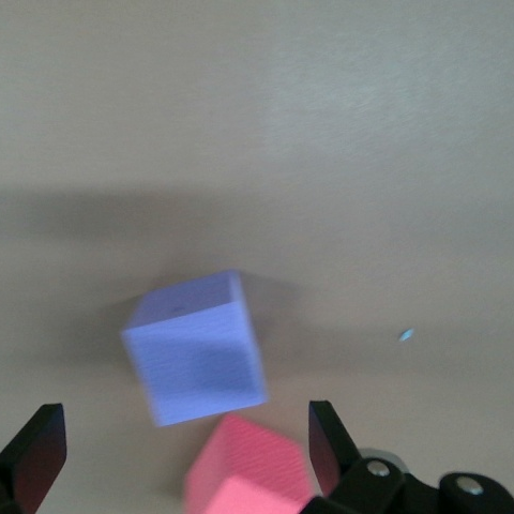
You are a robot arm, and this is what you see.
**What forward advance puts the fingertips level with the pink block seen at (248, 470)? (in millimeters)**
77

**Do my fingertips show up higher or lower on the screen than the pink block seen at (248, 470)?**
higher

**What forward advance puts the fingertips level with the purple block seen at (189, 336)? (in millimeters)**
47

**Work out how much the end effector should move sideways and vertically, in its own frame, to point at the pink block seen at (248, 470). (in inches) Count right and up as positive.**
+1.3, -3.1

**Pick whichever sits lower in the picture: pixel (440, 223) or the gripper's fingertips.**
the gripper's fingertips

